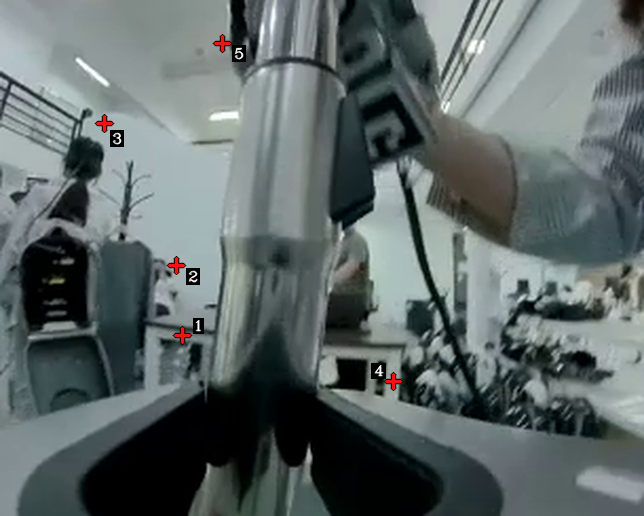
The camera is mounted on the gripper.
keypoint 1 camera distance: 4.6 ft
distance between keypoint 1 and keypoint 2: 10.1 ft
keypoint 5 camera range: 17.3 ft
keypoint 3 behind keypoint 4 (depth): 9.9 ft
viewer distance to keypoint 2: 13.6 ft
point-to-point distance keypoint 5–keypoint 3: 9.3 ft
